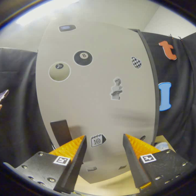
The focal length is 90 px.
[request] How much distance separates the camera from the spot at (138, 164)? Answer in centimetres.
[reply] around 5.7 centimetres
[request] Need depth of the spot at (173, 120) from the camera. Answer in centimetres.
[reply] around 74.9 centimetres
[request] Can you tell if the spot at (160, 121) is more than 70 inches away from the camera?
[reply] no
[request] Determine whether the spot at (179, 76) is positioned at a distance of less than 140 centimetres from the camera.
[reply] yes
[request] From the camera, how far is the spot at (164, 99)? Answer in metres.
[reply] around 0.753 metres
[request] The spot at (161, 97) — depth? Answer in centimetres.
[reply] around 75.6 centimetres
